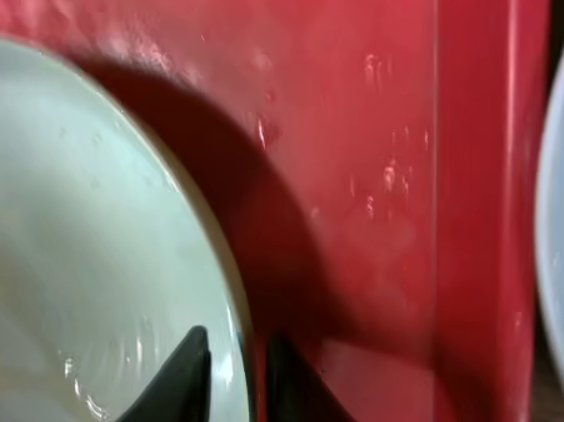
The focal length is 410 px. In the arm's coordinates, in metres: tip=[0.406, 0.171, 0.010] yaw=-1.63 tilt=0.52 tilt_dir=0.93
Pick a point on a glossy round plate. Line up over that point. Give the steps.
Glossy round plate: pixel (48, 266)
Where the gripper would land: (254, 326)
Error right in the image ~ -0.077 m
Error up in the image ~ 0.003 m
Image right, in the arm's axes = (cos(yaw), sin(yaw)) = (cos(-1.63), sin(-1.63)) = (-0.059, -0.998)
Image up, in the arm's axes = (-sin(yaw), cos(yaw)) = (0.998, -0.059)
Move = error right * image right + error up * image up = -0.077 * (-0.059, -0.998) + 0.003 * (0.998, -0.059) = (0.008, 0.077) m
New position = tip + move = (0.406, 0.171) + (0.008, 0.077) = (0.414, 0.248) m
Length of the move = sqrt(0.008**2 + 0.077**2) = 0.077 m
Lined up before the move (within 0.02 m)? 0.077 >= 0.02, so no
